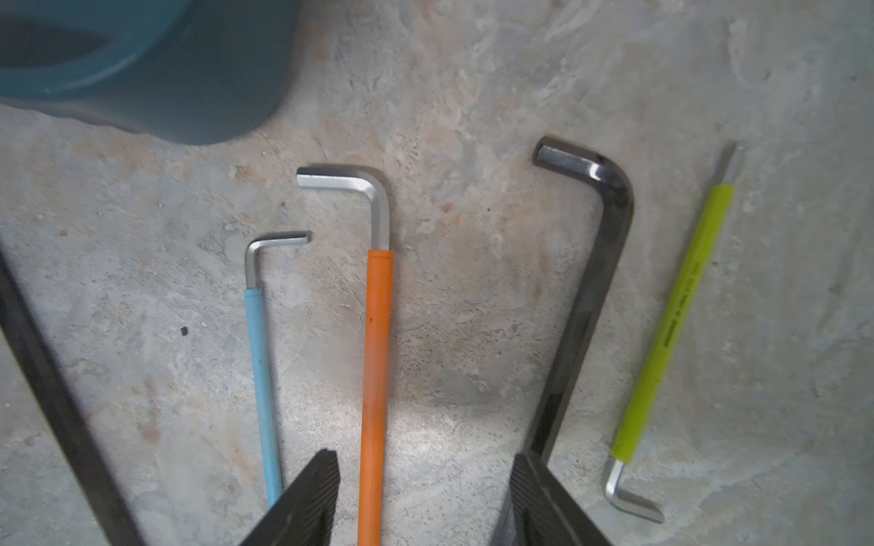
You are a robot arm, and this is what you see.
Is the target, the lime-green hex key located at (672, 331), left or right of where the fingers are? Answer: Right
vertical offset of the lime-green hex key located at (672, 331) from the tool axis in the gripper's frame? (Unit: centimetres) A rough figure will do. Answer: Up 1 cm
Question for the scene: gripper goes 8 cm ahead in its facing direction — is the black hex key located at (591, 303) still beyond it? Answer: No
By how much should the gripper move forward to bring its tips level with the thin blue hex key located at (259, 359)? (Unit: centimetres) A rough figure will do. Answer: Approximately 5 cm
What's the forward offset of the orange hex key located at (376, 359) from the fingertips along the tool axis? (Unit: centimetres) A rough figure will do. Answer: Approximately 4 cm
vertical distance from gripper axis to the black hex key located at (591, 303) (gripper frame)? (Unit: centimetres) A rough figure will do. Answer: Up 2 cm
